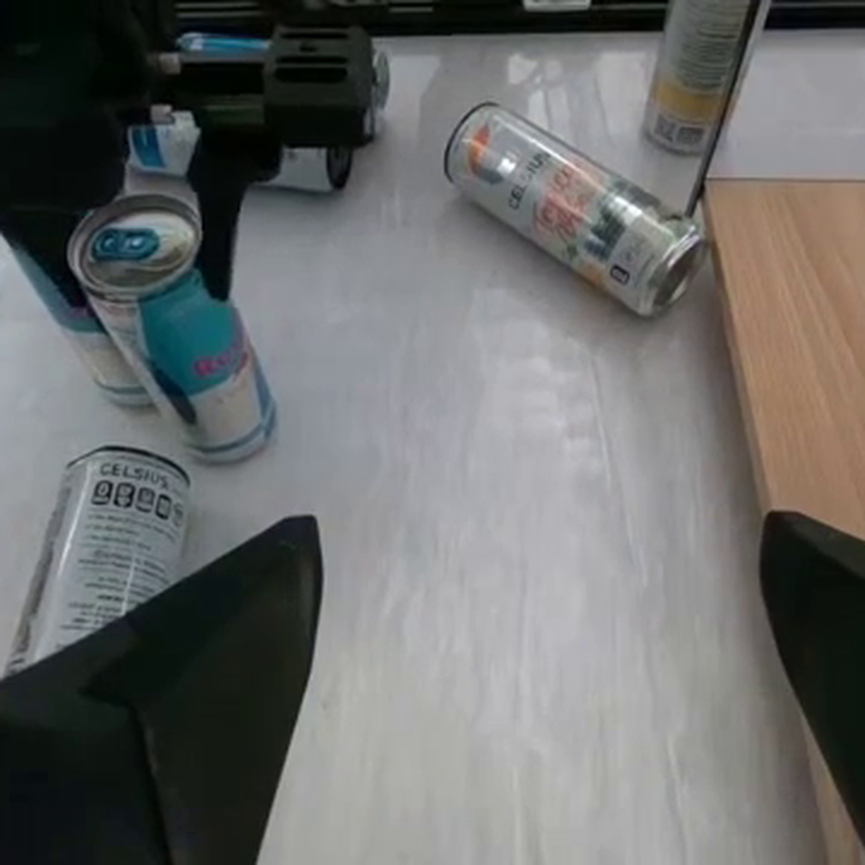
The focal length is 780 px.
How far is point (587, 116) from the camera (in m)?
0.542
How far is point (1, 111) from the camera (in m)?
0.190
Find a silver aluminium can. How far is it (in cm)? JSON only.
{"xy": [714, 68], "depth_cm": 46.3}
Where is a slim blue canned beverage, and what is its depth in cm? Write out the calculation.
Position in the image: (174, 327)
Opposite edges: (125, 356), (228, 304)
Span in the image = √((228 − 125)² + (356 − 304)²) = 115 px
Actual span ≈ 4.6 cm
Depth = focal length × actual span ÷ span in the image = 780 × 4.6 ÷ 115 = 31.2 cm
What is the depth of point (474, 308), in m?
0.453
